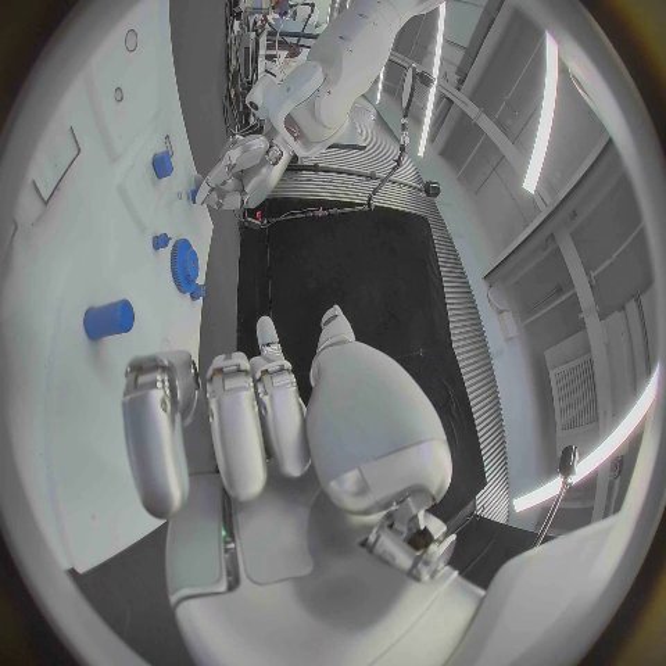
Question: what is distance between the spot at (x=199, y=357) and the spot at (x=257, y=243)
Give it in inches. Answer in JSON.
Answer: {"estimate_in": 29.9}

Question: Compute the depth of the spot at (x=491, y=340) in camera coordinates. Give it in inches. Answer in JSON.
Answer: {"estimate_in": 51.7}

Question: How far is the spot at (x=400, y=330) from where the picture was taken, in inches? Answer in JSON.
Answer: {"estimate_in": 40.7}

Question: Tell which is farther away: the spot at (x=257, y=243) or the spot at (x=422, y=157). Answer in JSON.
Answer: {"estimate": "spot at (x=422, y=157)"}

Question: depth of the spot at (x=199, y=357)
Give it in inches. Answer in JSON.
Answer: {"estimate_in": 10.2}

Question: How far back from the lens is the spot at (x=278, y=247), in inches? Answer in JSON.
Answer: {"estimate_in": 36.1}

Question: Camera-to-spot at (x=310, y=268) range, in inches? Answer in JSON.
Answer: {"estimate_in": 37.2}

